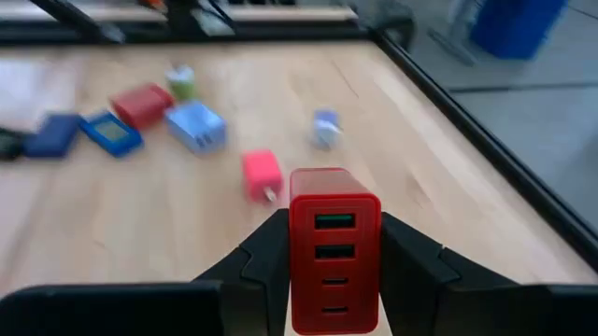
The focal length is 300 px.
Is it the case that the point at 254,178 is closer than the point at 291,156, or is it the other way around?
the point at 254,178

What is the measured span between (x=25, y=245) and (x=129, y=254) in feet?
0.276

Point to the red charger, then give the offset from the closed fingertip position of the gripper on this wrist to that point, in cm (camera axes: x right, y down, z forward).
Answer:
(335, 251), offset (0.0, 0.5, -1.9)

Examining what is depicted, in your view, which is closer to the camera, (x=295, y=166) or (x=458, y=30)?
(x=295, y=166)

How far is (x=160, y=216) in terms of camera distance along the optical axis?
0.280m

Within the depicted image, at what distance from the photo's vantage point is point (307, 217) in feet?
0.290

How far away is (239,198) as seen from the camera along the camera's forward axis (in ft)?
0.994

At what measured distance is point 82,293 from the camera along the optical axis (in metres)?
0.035

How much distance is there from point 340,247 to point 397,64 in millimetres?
525

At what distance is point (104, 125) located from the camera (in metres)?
0.340

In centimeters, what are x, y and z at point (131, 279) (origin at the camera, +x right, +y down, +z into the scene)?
(-13.3, 8.5, 23.7)

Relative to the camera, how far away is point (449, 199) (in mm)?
328

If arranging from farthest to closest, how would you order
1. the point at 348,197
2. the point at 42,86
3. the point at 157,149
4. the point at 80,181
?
the point at 42,86
the point at 157,149
the point at 80,181
the point at 348,197

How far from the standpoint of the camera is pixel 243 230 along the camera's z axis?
278 millimetres

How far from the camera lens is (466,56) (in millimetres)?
2595

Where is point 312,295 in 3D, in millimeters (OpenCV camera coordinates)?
(4, 37, 92)

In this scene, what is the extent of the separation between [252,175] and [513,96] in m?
2.610

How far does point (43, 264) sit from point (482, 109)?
2389 mm
